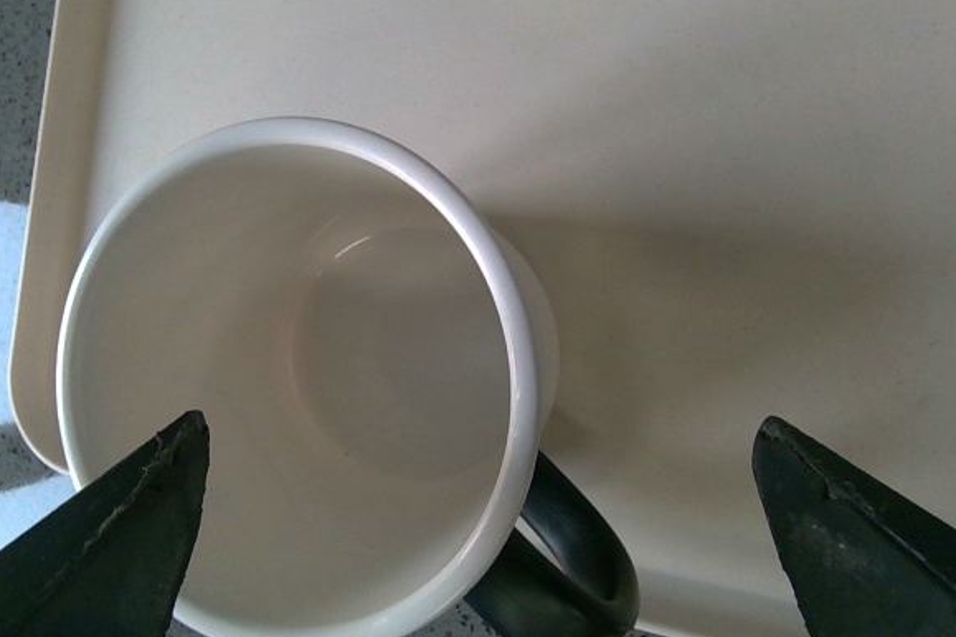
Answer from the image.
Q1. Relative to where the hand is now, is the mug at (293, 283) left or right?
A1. Left

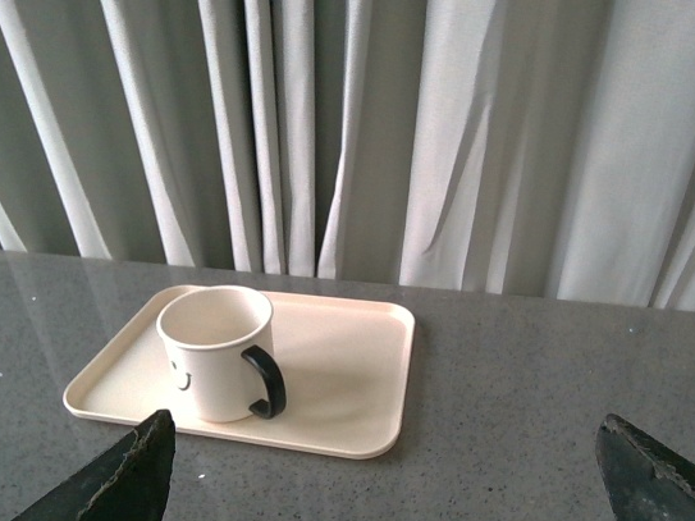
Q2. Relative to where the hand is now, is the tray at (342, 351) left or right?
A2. Left

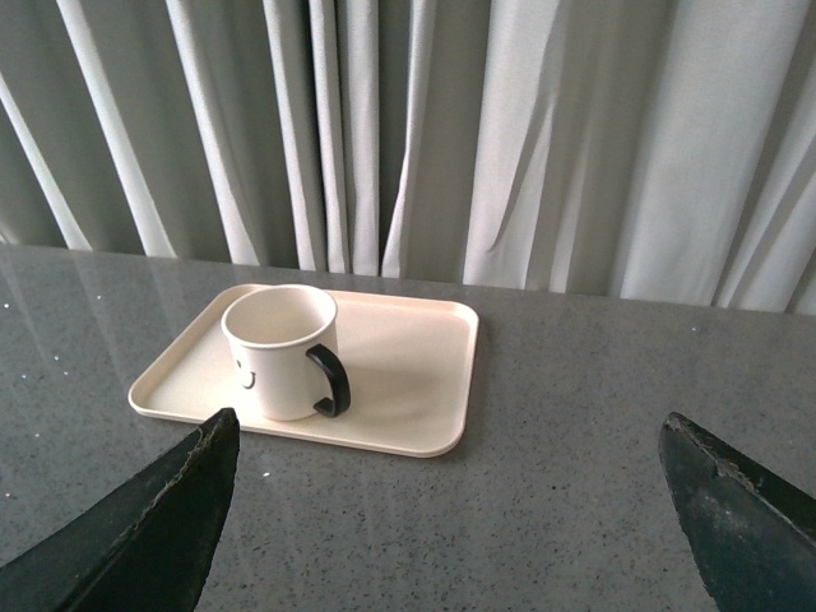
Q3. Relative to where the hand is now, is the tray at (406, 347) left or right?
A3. Left

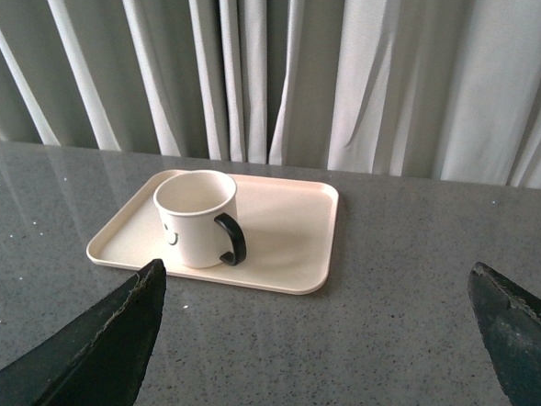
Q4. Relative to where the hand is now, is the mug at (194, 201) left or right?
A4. Left

